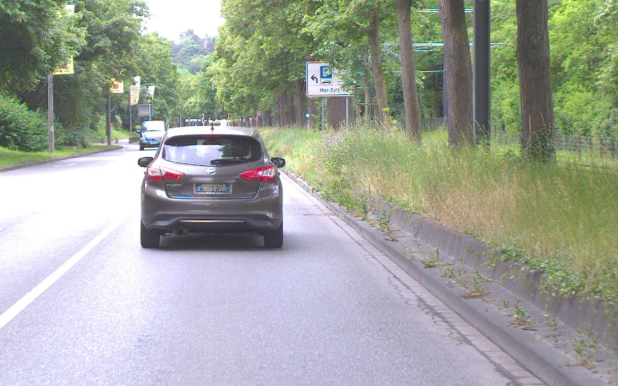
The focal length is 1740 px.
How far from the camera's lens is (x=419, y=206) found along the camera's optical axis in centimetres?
2413

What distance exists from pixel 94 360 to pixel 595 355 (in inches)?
132

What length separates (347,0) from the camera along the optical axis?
50.8 m

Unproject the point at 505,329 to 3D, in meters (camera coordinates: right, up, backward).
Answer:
(1.38, -0.96, -12.34)

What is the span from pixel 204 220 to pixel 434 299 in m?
5.18

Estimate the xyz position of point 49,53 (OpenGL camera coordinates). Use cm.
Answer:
(-1069, 571, -7127)

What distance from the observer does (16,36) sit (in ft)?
237

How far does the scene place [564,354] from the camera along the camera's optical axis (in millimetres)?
10848

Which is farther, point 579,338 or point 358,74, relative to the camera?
point 358,74

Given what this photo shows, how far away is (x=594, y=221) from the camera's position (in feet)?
44.6

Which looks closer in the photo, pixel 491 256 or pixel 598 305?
pixel 598 305

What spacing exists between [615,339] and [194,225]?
10.1m

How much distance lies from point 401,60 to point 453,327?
122 ft

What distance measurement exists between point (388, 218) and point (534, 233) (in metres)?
12.3

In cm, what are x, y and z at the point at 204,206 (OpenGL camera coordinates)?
(-122, -16, -2028)

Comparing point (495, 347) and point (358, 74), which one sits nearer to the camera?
point (495, 347)

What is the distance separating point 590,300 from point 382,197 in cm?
1546

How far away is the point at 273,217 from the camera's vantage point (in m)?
20.5

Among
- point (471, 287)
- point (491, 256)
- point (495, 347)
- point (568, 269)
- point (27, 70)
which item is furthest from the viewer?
point (27, 70)

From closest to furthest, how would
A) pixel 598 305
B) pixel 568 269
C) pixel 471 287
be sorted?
1. pixel 598 305
2. pixel 568 269
3. pixel 471 287

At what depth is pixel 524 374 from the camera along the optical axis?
11.0 meters

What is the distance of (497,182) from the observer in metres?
18.9

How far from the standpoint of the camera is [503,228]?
1660 centimetres
